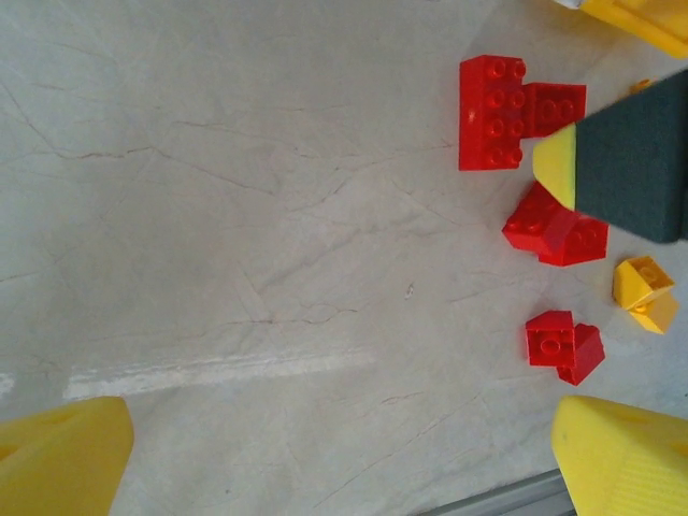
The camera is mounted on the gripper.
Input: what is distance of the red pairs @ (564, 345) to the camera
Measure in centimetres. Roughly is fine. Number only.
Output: 30
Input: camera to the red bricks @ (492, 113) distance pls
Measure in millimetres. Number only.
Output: 240
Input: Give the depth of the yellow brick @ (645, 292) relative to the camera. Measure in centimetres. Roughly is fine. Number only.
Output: 33
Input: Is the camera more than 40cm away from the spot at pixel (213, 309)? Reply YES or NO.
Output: NO
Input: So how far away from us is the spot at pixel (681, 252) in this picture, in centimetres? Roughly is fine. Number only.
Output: 39
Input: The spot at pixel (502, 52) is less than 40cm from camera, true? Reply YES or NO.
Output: YES
